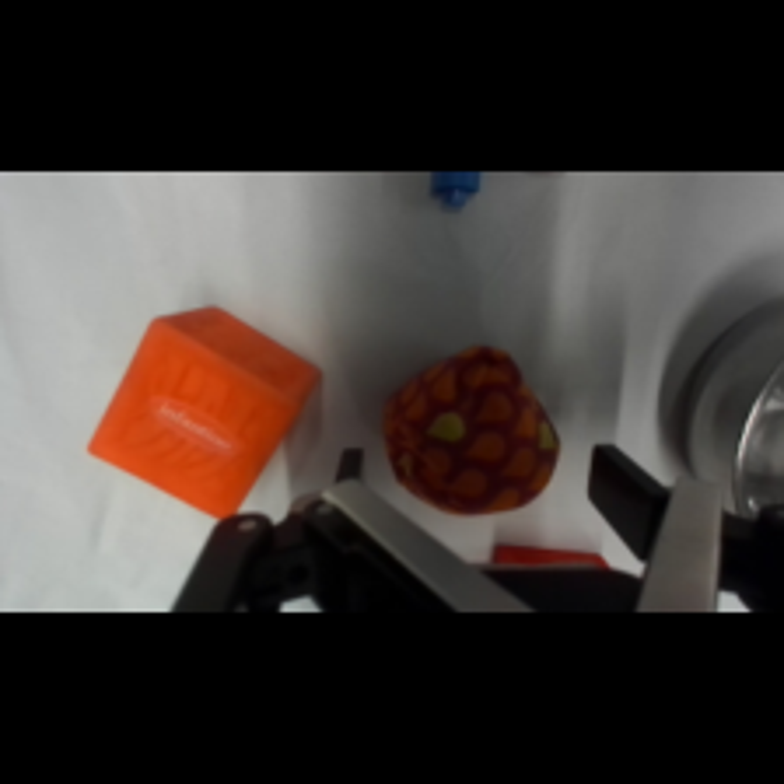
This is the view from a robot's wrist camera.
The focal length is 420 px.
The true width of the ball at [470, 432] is sixty-two millimetres.
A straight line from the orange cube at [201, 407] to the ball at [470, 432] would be ninety-three millimetres long.
